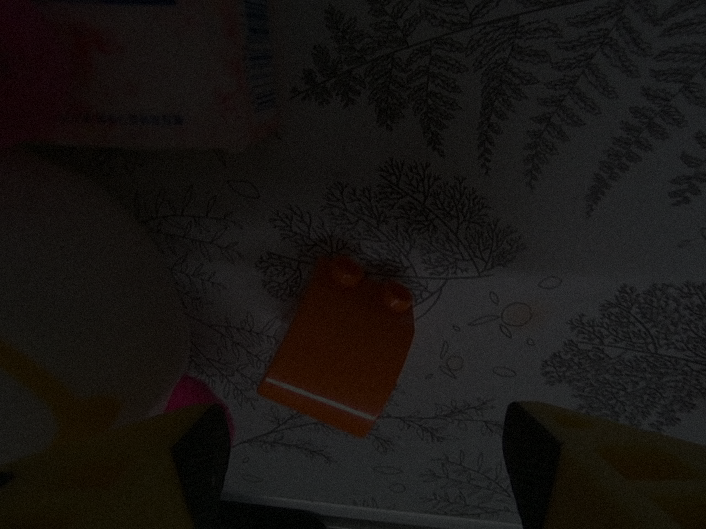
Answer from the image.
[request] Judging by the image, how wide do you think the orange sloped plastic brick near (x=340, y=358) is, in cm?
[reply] 3.1 cm.
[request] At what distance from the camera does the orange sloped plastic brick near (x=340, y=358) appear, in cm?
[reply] 11.0 cm.
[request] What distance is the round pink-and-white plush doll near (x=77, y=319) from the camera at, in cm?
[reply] 8.1 cm.
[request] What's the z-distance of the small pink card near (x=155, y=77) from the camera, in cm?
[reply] 7.9 cm.
